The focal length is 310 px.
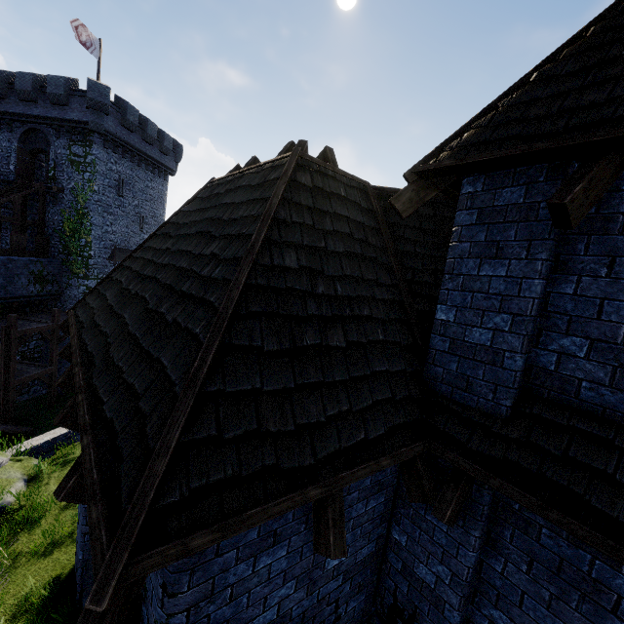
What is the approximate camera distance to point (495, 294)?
326cm

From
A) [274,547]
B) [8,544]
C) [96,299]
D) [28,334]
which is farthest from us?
[28,334]

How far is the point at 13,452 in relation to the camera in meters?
10.8

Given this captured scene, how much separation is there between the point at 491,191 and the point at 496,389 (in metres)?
2.09

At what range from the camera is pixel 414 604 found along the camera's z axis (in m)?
3.83

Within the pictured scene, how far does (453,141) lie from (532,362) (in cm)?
256

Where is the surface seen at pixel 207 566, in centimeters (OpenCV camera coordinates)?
(-87, 212, 259)

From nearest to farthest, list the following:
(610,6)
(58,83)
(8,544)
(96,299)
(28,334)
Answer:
1. (610,6)
2. (96,299)
3. (8,544)
4. (28,334)
5. (58,83)

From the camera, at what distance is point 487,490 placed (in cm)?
326

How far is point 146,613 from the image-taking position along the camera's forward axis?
9.19 ft

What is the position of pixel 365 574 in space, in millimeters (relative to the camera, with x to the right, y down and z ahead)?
(721, 3566, 4234)

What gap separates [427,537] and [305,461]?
8.02ft

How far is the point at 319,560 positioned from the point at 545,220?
4281 mm

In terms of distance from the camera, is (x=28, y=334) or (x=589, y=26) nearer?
(x=589, y=26)

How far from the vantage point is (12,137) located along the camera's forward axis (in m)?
24.0

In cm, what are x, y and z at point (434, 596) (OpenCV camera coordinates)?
(143, 331, 364)

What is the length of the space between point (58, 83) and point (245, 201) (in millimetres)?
28868

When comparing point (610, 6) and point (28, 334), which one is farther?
point (28, 334)

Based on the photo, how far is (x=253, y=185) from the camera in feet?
14.3

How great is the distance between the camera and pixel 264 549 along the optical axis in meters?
2.97

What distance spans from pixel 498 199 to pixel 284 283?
2414 mm

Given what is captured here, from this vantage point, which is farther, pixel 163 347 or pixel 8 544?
pixel 8 544

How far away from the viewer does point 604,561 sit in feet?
8.84
